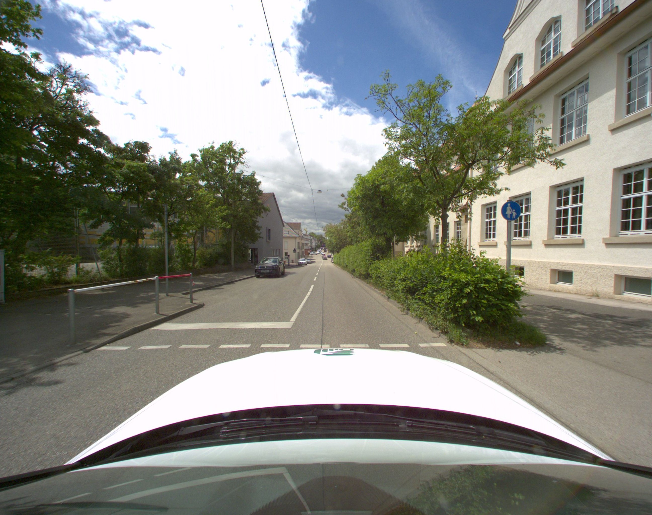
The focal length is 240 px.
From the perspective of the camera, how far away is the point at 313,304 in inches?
307

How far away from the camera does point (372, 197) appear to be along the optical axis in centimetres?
1193

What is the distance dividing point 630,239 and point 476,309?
8348mm

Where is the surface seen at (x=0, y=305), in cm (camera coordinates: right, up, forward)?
(-915, -136, 676)

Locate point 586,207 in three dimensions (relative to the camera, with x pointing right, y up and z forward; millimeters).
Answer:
(9991, 1856, 9531)

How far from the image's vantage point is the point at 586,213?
31.3 feet

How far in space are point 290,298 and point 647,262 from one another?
11658 mm

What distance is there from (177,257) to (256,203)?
411 inches

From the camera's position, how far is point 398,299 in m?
7.87

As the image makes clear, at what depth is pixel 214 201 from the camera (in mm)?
21885

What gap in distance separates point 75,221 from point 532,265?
21445 millimetres

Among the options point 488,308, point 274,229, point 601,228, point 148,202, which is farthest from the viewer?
point 274,229

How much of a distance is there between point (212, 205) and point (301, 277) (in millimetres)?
11647

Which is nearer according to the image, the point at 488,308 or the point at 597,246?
the point at 488,308

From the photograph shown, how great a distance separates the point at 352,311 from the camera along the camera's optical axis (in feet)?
22.8

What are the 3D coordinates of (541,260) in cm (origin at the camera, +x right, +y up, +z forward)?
(991, -20, 1144)

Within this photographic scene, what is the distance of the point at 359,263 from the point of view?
15662mm

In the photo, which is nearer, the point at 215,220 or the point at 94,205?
the point at 94,205

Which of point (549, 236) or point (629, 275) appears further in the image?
point (549, 236)

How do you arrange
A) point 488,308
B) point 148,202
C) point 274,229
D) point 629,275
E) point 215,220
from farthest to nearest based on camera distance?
1. point 274,229
2. point 215,220
3. point 148,202
4. point 629,275
5. point 488,308

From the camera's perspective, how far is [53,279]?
959 centimetres

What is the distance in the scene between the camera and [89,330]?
4844 millimetres

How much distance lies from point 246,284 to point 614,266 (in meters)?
15.6
